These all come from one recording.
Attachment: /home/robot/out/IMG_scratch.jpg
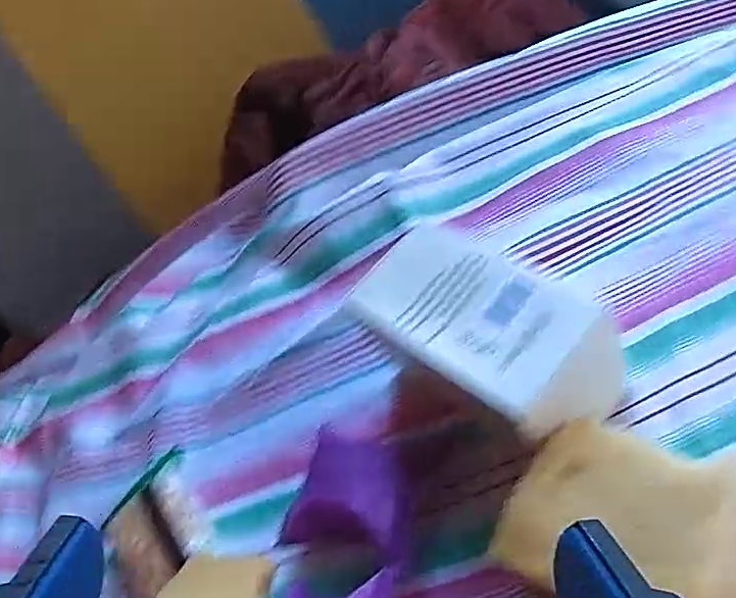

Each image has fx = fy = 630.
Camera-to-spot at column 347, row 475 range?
Roughly 22.6 centimetres.
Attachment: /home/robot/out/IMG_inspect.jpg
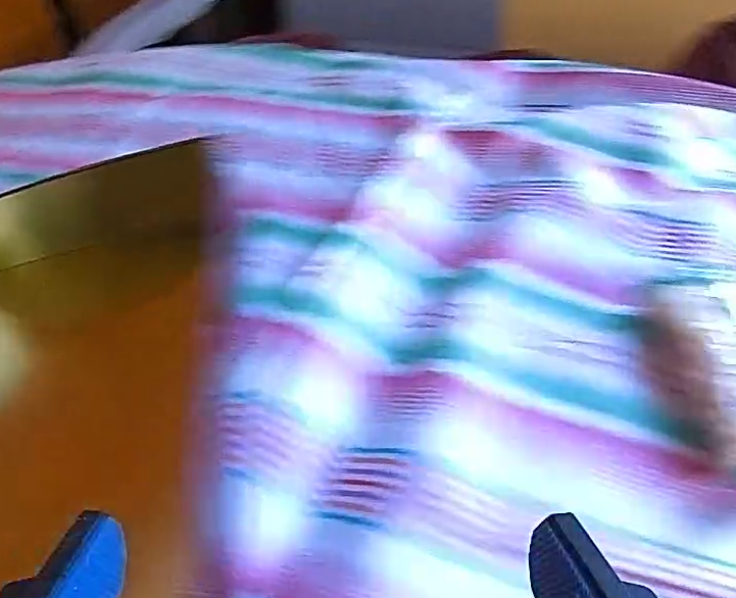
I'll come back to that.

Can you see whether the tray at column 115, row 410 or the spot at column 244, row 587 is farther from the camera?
The tray at column 115, row 410.
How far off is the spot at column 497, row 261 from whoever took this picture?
Roughly 29.4 centimetres.
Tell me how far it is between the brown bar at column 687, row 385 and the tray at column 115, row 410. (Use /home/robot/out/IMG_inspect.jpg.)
Roughly 24.8 centimetres.
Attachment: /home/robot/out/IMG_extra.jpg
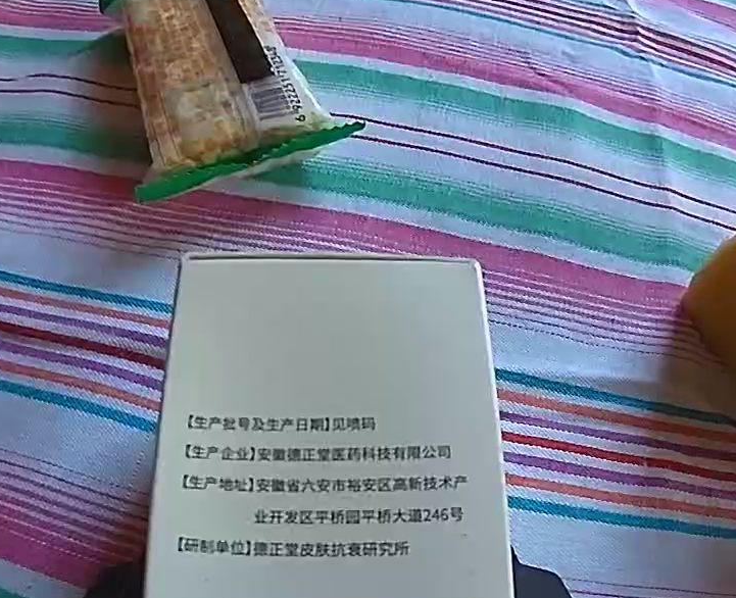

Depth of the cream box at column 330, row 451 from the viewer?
Roughly 9.1 centimetres.
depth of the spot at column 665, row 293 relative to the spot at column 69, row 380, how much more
Roughly 2.7 centimetres.
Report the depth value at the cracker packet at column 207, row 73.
Roughly 16.3 centimetres.
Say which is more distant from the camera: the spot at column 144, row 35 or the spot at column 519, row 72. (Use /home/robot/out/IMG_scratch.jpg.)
The spot at column 144, row 35.
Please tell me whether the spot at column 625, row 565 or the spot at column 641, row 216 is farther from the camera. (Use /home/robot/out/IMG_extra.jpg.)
The spot at column 641, row 216.
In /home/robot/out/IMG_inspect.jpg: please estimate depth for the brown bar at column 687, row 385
Roughly 23.4 centimetres.
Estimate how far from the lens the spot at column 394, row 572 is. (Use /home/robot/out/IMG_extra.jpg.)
Roughly 8.0 centimetres.
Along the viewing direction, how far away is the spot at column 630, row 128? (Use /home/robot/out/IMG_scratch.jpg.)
Roughly 30.3 centimetres.
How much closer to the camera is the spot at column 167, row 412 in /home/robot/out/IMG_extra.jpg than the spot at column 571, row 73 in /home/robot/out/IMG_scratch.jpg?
25.7 centimetres.
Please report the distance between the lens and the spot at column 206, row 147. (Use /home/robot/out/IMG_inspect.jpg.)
Roughly 31.7 centimetres.
